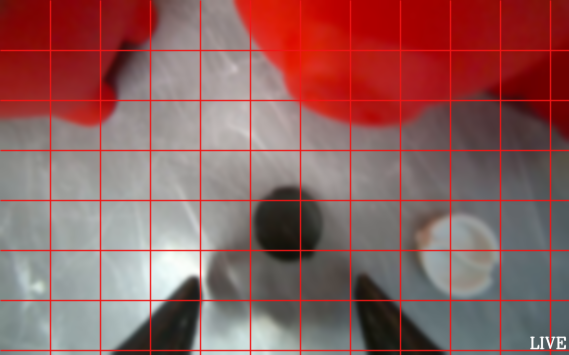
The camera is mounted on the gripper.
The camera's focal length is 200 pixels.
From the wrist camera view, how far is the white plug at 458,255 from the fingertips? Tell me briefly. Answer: approx 8.7 centimeters
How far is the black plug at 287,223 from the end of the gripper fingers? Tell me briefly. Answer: Roughly 2.8 centimeters.
